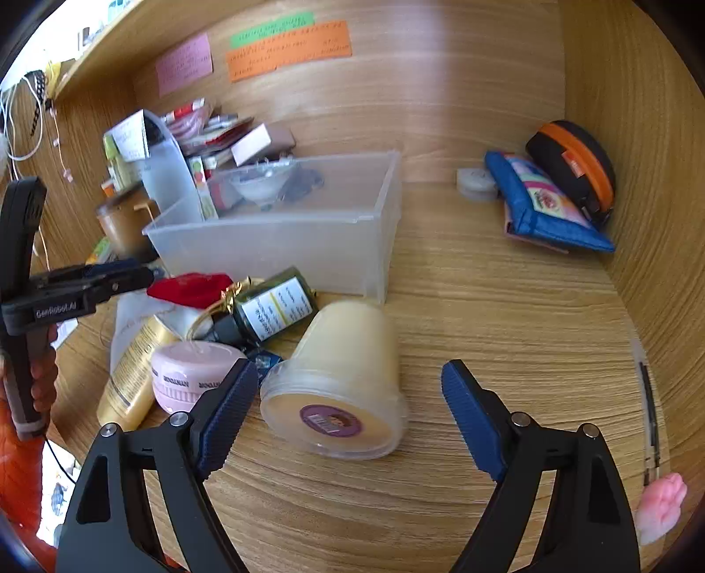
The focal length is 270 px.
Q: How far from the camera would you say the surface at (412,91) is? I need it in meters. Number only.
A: 0.299
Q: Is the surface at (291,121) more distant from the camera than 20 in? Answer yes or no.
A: No.
